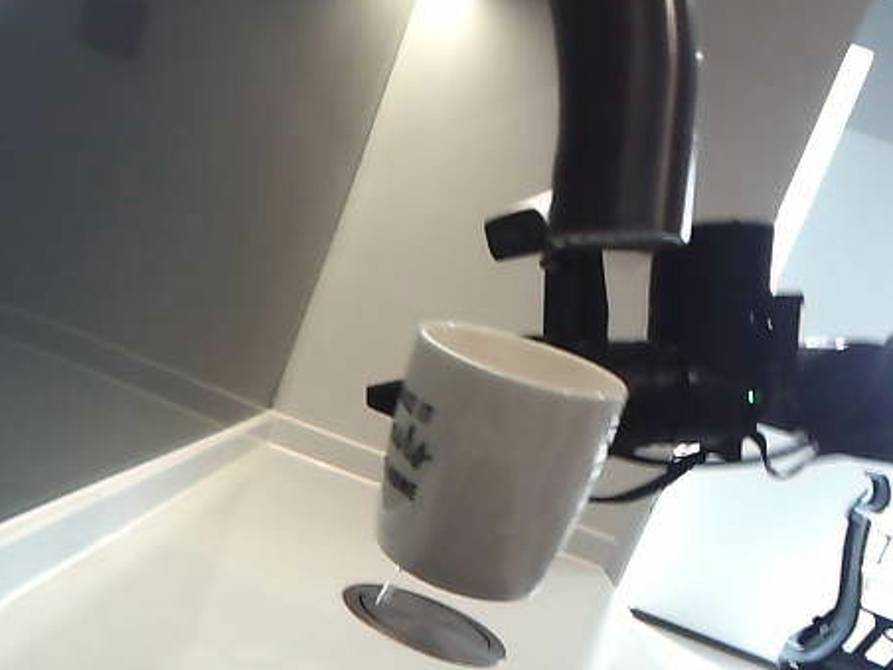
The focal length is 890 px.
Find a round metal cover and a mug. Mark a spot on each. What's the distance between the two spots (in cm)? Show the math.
Round metal cover: pixel (415, 619), depth ≈ 85.3 cm
Mug: pixel (504, 419), depth ≈ 33.4 cm
Offset in the image plane ≈ 17.1 cm
Depth offset = 85.3 - 33.4 = 51.9 cm
Straight-line distance = √(offset in the image plane² + depth offset²) = √(17.1² + 51.9²) = 54.6 cm
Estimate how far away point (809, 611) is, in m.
3.777
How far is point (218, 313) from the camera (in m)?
0.910
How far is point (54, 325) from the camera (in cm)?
56.7
